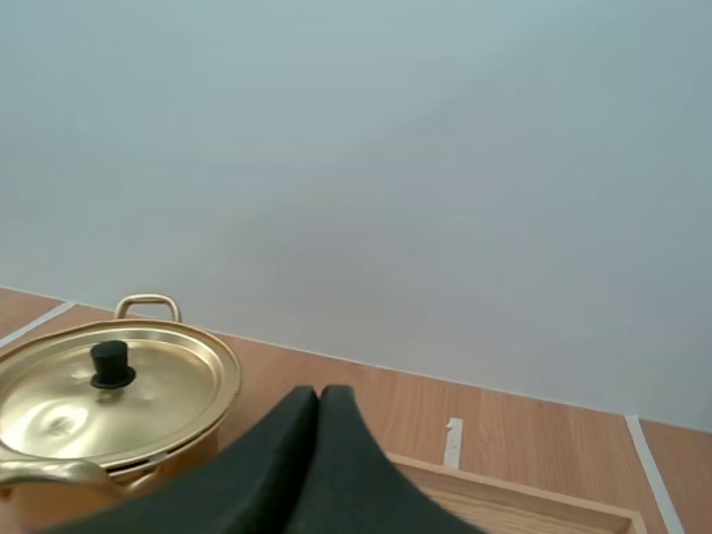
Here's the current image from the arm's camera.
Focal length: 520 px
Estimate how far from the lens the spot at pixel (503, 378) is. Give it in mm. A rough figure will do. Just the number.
496
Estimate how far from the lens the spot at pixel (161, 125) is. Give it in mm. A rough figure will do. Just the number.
497
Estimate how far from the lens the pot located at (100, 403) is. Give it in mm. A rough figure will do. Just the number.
327
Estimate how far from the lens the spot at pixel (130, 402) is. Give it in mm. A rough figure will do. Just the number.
331
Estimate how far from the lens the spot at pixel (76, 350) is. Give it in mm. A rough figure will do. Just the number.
393
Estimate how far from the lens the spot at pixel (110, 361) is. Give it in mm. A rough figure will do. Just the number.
336
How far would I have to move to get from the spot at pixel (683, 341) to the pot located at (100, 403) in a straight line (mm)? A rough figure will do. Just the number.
465
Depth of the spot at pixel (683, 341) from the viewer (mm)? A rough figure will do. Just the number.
439
